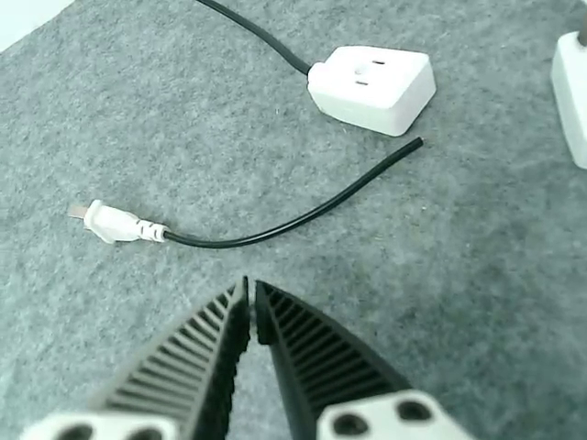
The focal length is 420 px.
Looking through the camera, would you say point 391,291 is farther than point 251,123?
No

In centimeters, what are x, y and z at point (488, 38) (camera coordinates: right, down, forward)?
(8.7, -7.7, 18.0)

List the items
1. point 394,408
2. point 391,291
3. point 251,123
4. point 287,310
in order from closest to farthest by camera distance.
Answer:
point 394,408 < point 287,310 < point 391,291 < point 251,123

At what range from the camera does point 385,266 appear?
16.0cm

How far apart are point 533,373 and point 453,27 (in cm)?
14.6

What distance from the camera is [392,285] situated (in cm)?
15.7

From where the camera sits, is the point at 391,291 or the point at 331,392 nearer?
the point at 331,392

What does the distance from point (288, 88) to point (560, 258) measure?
14.0 centimetres

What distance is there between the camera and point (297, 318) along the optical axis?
0.108 meters

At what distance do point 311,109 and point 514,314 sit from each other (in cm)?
12.3

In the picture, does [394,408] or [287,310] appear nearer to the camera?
[394,408]

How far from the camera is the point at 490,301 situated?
0.144 m

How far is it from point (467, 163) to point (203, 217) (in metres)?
0.120

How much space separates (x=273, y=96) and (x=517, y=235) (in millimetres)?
130

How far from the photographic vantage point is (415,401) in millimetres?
78

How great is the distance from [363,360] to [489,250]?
82 mm

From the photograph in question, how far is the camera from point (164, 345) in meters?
0.097

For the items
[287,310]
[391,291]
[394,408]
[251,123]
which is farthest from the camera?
[251,123]

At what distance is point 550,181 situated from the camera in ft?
0.492

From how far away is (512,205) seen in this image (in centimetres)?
15.2

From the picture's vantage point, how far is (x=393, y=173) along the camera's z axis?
17.2 centimetres

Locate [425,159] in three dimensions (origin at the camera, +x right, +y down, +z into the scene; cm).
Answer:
(5.7, -2.3, 17.0)

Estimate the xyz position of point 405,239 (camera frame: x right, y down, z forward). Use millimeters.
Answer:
(47, 9, 161)
